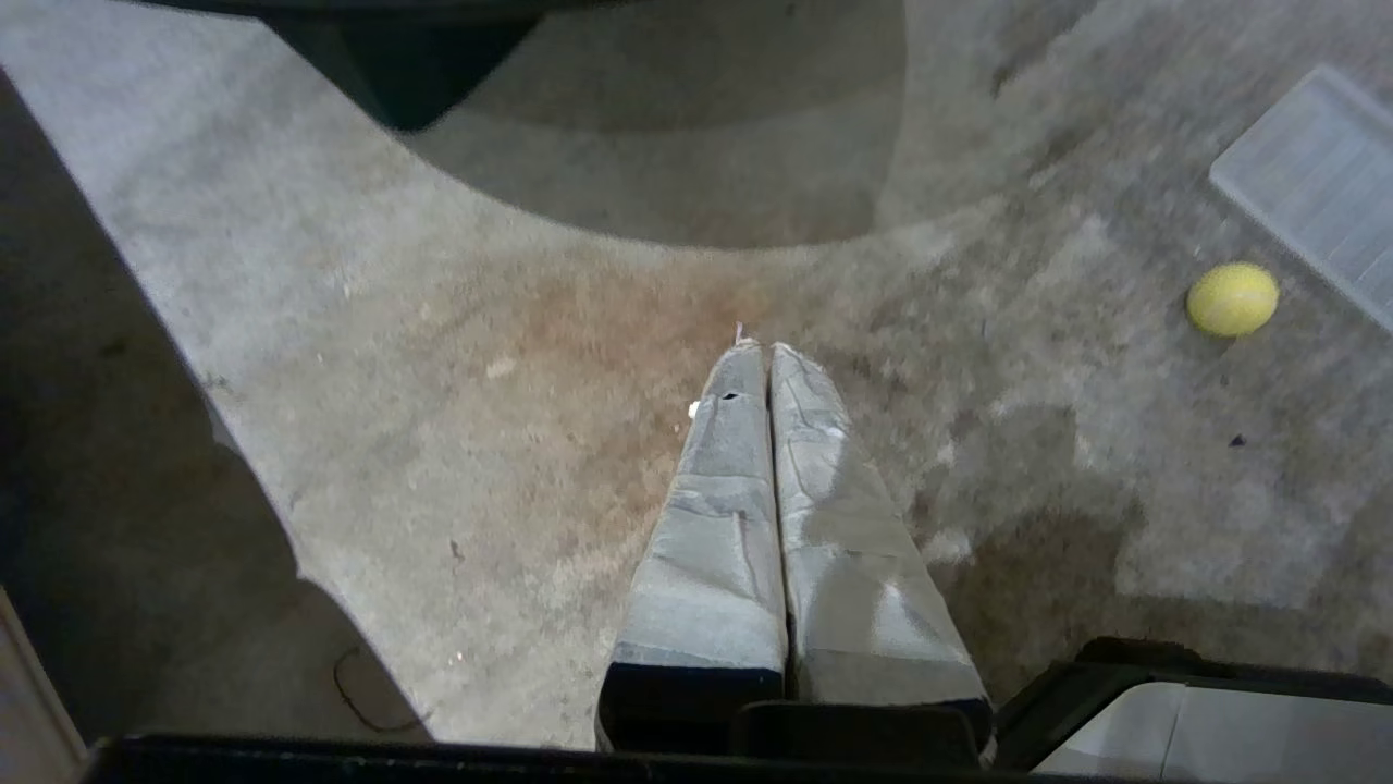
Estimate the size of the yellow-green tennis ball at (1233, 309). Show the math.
Real span ≈ 6.4 cm
Edges: (1233, 264), (1233, 337)
Span in the image = 337 − 264 = 73 px
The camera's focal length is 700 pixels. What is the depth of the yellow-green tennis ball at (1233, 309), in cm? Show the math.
Distance from the camera = focal length × real span ÷ span in the image = 700 × 6.4 ÷ 73 = 61.4 cm
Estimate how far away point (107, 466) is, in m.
0.646
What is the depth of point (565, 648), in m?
0.606
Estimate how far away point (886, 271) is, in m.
0.673
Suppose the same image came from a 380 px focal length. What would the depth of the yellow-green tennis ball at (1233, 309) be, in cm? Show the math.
Distance from the camera = focal length × real span ÷ span in the image = 380 × 6.4 ÷ 73 = 33.3 cm
